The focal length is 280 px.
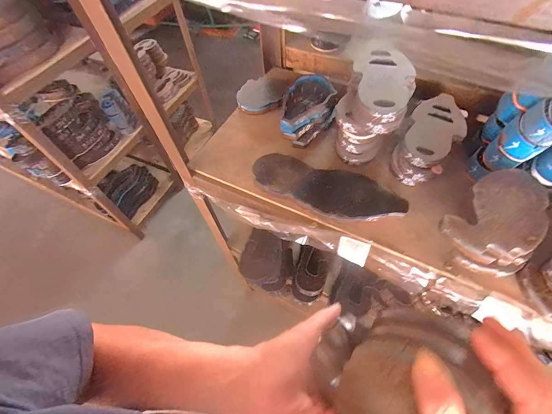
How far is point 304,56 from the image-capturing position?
72.3 centimetres

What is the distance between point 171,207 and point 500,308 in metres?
1.502

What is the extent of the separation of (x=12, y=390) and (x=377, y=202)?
0.498 metres

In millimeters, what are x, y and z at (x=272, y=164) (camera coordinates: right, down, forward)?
(-6, -83, 544)

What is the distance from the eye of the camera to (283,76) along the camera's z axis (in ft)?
2.528

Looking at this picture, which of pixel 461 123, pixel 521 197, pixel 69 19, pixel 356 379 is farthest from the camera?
pixel 69 19

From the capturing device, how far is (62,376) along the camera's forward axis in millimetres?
257

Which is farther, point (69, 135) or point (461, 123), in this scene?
point (69, 135)

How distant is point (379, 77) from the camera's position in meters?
0.496

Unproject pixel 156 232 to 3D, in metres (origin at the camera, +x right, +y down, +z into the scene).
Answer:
(-0.672, 0.140, 1.580)

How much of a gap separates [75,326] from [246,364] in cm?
17.9

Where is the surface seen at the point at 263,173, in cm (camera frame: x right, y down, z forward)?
(-2.4, -6.6, 54.0)

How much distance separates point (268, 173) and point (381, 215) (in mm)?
219

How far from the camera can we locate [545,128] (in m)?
0.414

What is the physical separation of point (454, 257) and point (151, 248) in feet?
4.990

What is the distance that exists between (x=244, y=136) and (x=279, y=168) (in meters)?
0.145

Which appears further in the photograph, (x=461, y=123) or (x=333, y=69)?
(x=333, y=69)

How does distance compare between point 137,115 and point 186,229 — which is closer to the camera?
point 137,115

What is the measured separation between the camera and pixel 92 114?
1244 mm

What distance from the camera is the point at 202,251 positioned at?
5.269ft

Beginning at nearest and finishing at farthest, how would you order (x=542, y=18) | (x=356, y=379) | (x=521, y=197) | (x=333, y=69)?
(x=542, y=18) → (x=356, y=379) → (x=521, y=197) → (x=333, y=69)

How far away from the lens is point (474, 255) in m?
0.379

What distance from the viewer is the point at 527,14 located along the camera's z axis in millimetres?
162
